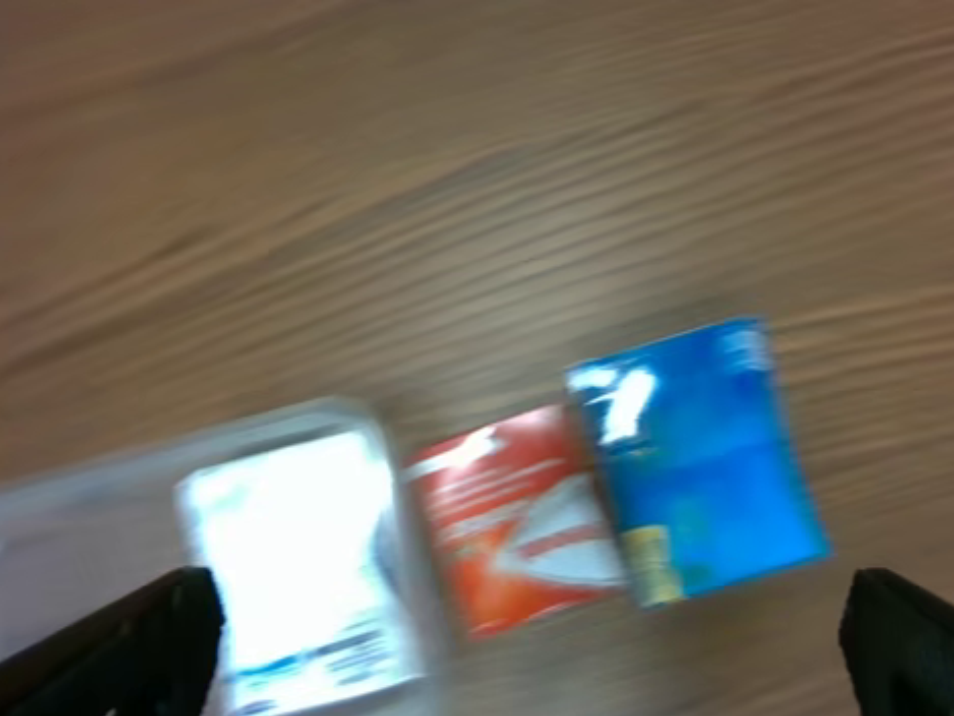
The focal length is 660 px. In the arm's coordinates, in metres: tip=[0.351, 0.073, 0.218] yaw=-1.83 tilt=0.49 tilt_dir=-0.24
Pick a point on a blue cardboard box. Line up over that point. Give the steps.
Blue cardboard box: pixel (717, 519)
Going straight down, the gripper lands at: (529, 470)
Offset right in the picture ≈ 0.082 m
Offset up in the picture ≈ -0.021 m
Picture right, in the arm's axes = (cos(yaw), sin(yaw)) = (cos(-1.83), sin(-1.83)) = (-0.256, -0.967)
Picture up, in the arm's axes = (-sin(yaw), cos(yaw)) = (0.967, -0.256)
Move = offset right * picture right + offset up * picture up = 0.082 * (-0.256, -0.967) + (-0.021) * (0.967, -0.256) = (-0.041, -0.074) m
Target = tip + move = (0.351, 0.073) + (-0.041, -0.074) = (0.310, -0.001) m
Distance to move = sqrt((-0.041)^2 + (-0.074)^2) = 0.085 m
Already lined up (within 0.02 m)? 0.085 >= 0.02, so no
